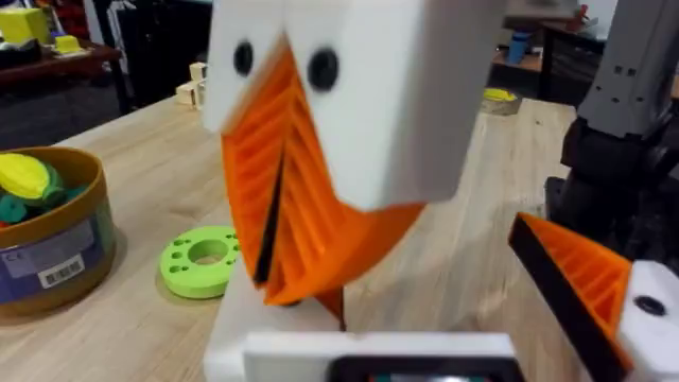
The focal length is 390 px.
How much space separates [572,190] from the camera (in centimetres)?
43.9

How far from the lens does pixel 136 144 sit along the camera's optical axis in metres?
0.60

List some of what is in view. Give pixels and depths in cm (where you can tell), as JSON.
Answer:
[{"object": "bare white wedge-shaped plastic holder", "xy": [255, 325]}, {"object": "round mustard-yellow bucket", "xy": [48, 239], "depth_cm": 29.4}]

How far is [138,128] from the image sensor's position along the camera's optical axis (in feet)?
2.12

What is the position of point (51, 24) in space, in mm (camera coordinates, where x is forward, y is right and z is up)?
(1440, -1063, 634)

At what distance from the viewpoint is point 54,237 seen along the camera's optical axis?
0.975 feet

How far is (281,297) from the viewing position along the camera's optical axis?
13.3 centimetres

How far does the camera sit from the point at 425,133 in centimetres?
9.2

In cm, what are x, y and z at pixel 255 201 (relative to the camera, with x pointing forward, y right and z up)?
(14.9, -3.1, -0.2)

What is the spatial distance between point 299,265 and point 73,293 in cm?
30.5

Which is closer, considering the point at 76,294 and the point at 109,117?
the point at 76,294

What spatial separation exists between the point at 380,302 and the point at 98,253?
0.26 meters

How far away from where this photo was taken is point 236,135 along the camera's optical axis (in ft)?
0.50

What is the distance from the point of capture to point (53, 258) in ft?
1.00

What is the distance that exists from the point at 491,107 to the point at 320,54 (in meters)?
0.77

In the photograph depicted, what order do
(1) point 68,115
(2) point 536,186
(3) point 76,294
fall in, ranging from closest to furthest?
1. (3) point 76,294
2. (2) point 536,186
3. (1) point 68,115

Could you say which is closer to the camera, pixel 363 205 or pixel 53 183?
pixel 363 205

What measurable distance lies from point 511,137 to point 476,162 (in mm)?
143
